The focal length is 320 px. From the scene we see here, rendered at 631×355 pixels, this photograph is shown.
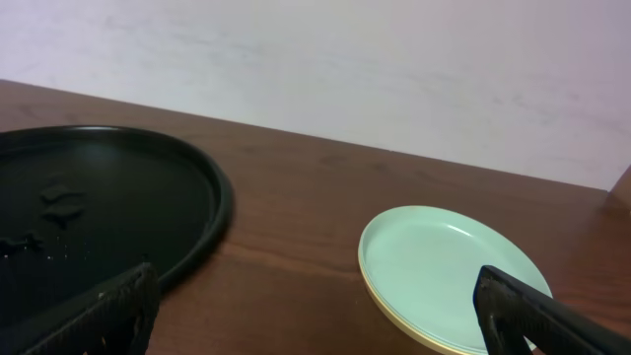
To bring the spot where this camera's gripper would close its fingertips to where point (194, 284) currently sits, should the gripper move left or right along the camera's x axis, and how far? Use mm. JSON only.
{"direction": "left", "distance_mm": 108}

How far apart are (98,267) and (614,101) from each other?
31.21 inches

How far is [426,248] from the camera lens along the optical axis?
0.372 meters

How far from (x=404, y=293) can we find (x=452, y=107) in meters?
0.393

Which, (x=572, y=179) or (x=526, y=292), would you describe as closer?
(x=526, y=292)

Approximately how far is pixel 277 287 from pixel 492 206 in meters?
0.380

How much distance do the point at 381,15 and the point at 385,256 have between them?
38.9cm

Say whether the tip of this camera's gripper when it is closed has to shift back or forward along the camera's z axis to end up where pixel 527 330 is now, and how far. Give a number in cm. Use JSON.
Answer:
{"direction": "back", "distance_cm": 2.2}

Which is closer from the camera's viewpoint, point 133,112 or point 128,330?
point 128,330

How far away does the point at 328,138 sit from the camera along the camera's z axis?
2.077 feet

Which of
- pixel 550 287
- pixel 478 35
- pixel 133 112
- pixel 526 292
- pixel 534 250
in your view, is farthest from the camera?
pixel 133 112

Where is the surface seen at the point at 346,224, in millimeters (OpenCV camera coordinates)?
(43, 61, 406)

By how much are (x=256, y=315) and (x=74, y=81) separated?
2.054 ft

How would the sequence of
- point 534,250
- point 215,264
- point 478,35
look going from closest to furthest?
point 215,264 < point 534,250 < point 478,35

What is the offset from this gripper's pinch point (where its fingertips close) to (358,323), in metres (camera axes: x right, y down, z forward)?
(0.041, 0.096, 0.188)

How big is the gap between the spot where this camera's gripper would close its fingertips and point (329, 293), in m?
0.227

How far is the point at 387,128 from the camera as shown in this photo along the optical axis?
611 mm

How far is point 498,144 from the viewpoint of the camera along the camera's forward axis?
60.6 centimetres

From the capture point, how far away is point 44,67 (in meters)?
0.616

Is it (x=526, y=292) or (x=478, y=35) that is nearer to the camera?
(x=526, y=292)

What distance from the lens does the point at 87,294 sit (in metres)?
0.072

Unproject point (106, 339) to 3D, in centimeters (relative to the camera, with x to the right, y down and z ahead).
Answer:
(-5.3, 4.2, 8.1)

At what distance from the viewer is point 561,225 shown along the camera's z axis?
1.597 feet

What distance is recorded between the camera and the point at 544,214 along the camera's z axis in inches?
20.03

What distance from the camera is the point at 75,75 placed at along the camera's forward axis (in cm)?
61.7

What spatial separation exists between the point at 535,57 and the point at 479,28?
0.363 ft

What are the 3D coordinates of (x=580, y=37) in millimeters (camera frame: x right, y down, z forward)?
(430, -222, 509)
